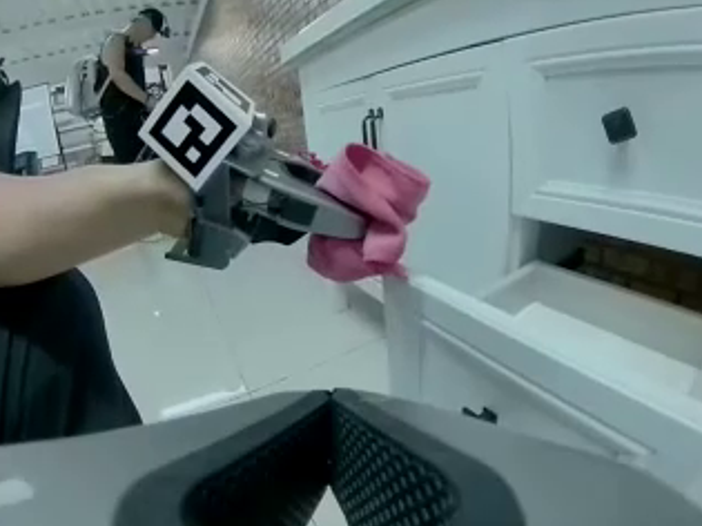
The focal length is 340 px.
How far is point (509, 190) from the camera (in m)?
0.410
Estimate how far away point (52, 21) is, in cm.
369.6
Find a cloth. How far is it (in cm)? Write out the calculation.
Position in the image: (371, 210)
Endpoints: (345, 281), (381, 152)
Size in pixels = √((381 - 345)² + (281 - 152)²) = 134 px
True size ≈ 11.2 cm
Distance from the camera = focal length · true size / size in pixels = 340 · 11.2 / 134 = 28.4 cm
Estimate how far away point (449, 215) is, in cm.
52.3
